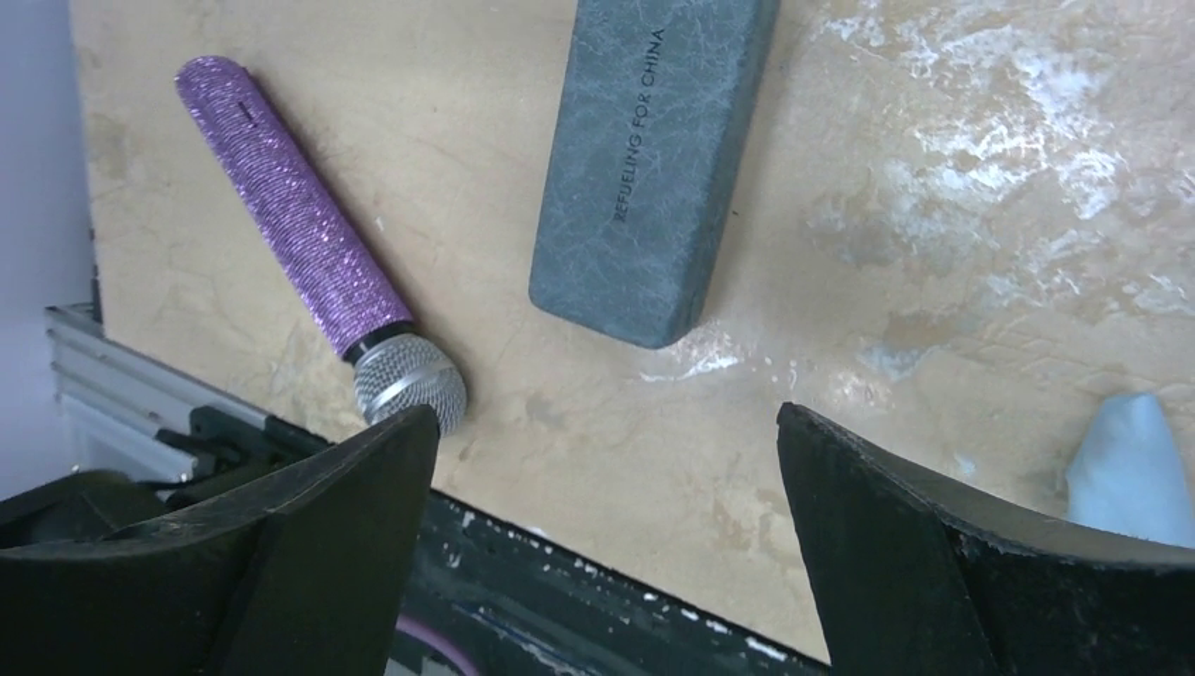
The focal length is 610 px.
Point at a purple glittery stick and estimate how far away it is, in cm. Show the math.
Location: (337, 278)
Edge pixels: (255, 220), (317, 178)
Apparent size = sqrt((317 - 255)**2 + (220 - 178)**2) = 75 px
True size ~ 3.8 cm
Depth = focal length * true size / apparent size = 610 * 3.8 / 75 = 30.9 cm
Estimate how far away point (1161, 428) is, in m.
0.183
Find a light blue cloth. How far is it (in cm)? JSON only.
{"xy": [1126, 478], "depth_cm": 18.1}
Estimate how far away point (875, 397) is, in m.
0.235
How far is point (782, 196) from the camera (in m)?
0.234
